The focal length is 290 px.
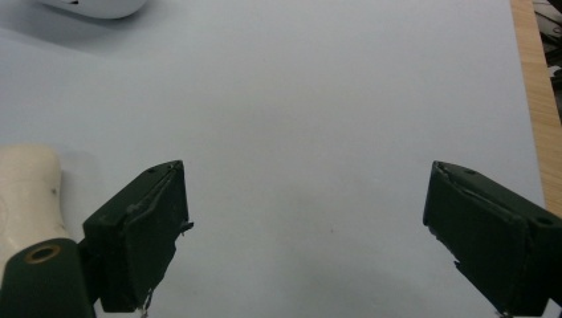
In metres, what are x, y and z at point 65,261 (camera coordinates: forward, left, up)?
(0.056, 0.042, -0.020)

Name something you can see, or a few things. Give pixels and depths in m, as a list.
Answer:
- soap (24, 192): 0.126 m

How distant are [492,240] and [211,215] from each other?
0.411 feet

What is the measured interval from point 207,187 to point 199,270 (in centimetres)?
4.6

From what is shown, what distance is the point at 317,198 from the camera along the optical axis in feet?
0.544

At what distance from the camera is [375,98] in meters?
0.212

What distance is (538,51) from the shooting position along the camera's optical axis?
0.258m

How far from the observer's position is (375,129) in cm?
19.6

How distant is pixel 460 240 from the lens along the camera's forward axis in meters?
0.077

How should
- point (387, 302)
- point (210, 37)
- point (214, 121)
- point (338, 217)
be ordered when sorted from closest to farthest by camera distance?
point (387, 302)
point (338, 217)
point (214, 121)
point (210, 37)

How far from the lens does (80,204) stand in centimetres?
15.5

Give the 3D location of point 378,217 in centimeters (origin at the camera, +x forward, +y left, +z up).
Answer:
(16.2, -5.5, -3.3)

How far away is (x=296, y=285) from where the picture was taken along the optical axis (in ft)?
0.461

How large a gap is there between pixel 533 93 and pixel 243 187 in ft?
0.786

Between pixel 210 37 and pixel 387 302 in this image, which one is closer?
pixel 387 302

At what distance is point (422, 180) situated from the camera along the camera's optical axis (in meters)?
0.176

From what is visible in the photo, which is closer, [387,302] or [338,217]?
[387,302]

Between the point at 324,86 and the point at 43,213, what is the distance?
7.13 inches
